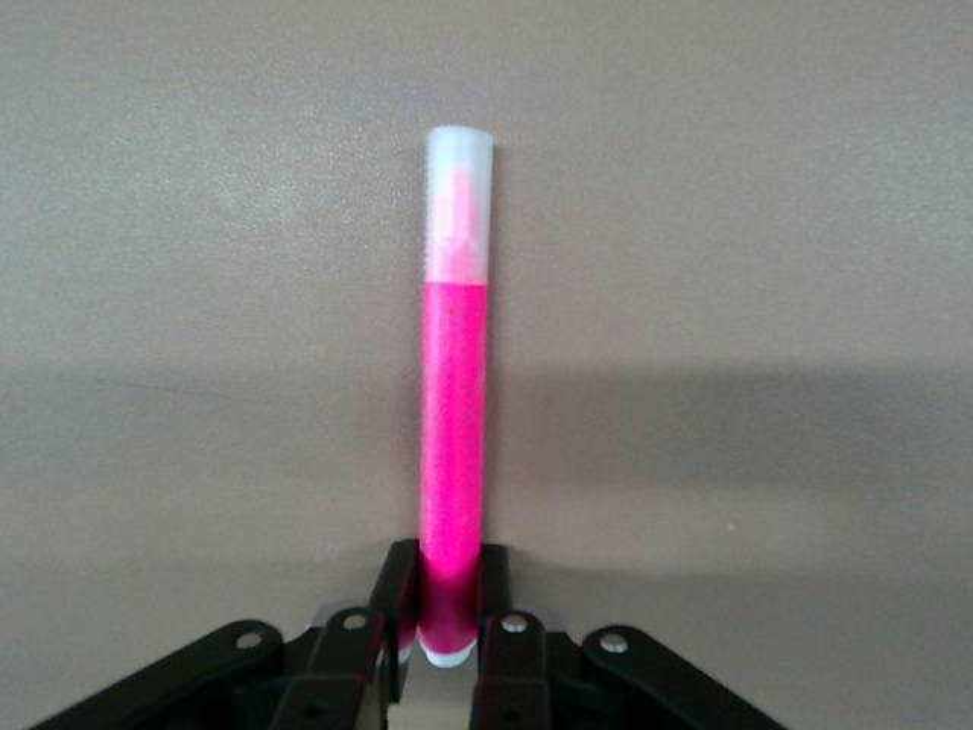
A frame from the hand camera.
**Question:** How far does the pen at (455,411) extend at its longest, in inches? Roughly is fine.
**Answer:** Approximately 5 inches

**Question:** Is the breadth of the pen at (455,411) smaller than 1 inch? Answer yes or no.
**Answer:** Yes

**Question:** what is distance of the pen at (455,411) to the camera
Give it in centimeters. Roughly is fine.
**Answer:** Approximately 14 centimeters

